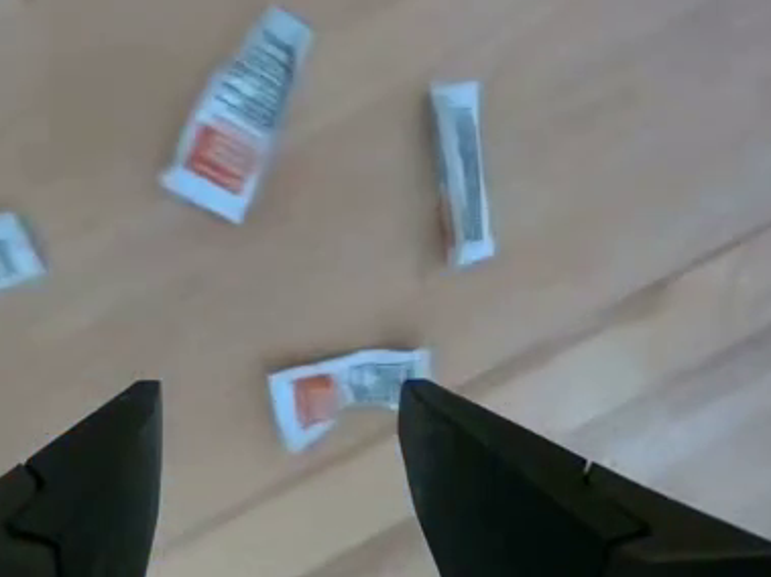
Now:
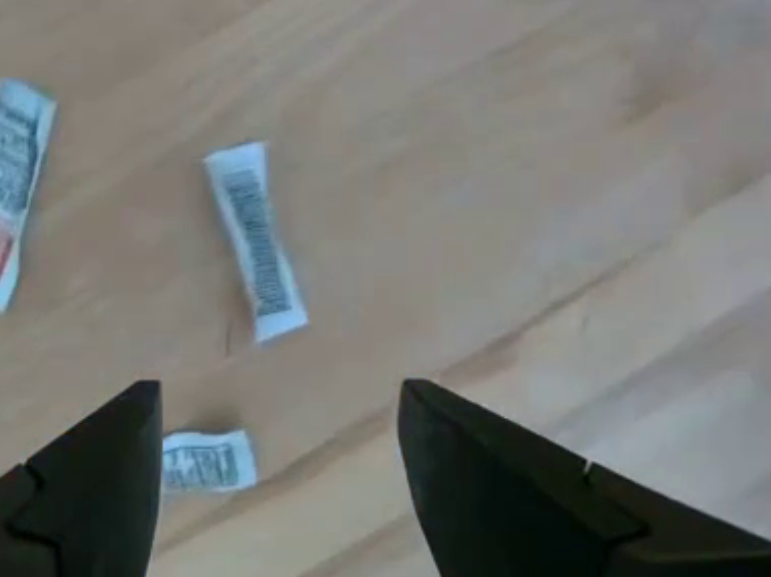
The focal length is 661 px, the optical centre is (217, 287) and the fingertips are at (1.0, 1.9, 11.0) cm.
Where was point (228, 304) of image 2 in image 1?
[428, 231]
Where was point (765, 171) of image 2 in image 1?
out of view
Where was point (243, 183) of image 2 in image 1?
[463, 118]
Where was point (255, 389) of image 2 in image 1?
[440, 311]
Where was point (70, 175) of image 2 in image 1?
[314, 99]
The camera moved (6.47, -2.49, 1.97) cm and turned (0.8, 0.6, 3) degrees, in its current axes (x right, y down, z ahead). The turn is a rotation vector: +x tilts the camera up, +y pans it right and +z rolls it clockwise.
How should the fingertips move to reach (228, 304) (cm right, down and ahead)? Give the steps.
Match in image 1: (428, 231)
Lens distortion: small
With the camera's turn undone = (428, 231) rotated by (-0.8, -0.6, -3) degrees = (417, 230)
Shift in x = 417 - 228 = 189 px
Pixels from centre = 417 - 217 = 200 px
Depth = (focal length * move right - pixels from centre * move ahead) / shift = (661 * 6.47 - 200 * 1.97) / 189 = (4276.67 - 394) / 189 = 3882.67 / 189 = 20.5 cm
Right of the camera = (x - centre x) * depth / focal length = (228 - 217) * 20.5 / 661 = 0.3 cm
Down from the camera = (y - centre y) * depth / focal length = (304 - 287) * 20.5 / 661 = 0.5 cm
Offset = (right, down, depth) - fingertips = (0.3, 0.5, 20.5) - (1.0, 1.9, 11.0) = (-0.7, -1.4, 9.5) cm
If I closed now, would that point be between the fingertips? no
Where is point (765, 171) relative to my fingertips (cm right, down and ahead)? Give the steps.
Match in image 1: out of view, so can't triangulate
Depth by eye ≈ 23.9 cm
Right of the camera ≈ 20.1 cm
Down from the camera ≈ -4.3 cm
Offset = (right, down, depth) - fingertips = (20.1, -4.3, 23.9) - (1.0, 1.9, 11.0) = (19.1, -6.2, 12.9) cm
If I closed now, would that point be between the fingertips? no
